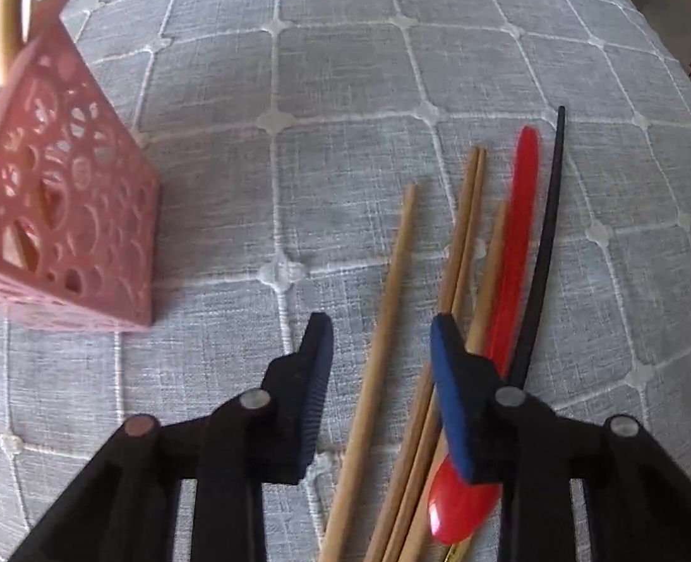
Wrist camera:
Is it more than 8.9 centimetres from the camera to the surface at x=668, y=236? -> yes
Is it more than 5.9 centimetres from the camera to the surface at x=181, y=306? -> yes
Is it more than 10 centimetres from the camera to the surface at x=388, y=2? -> yes
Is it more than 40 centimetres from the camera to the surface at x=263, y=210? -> no
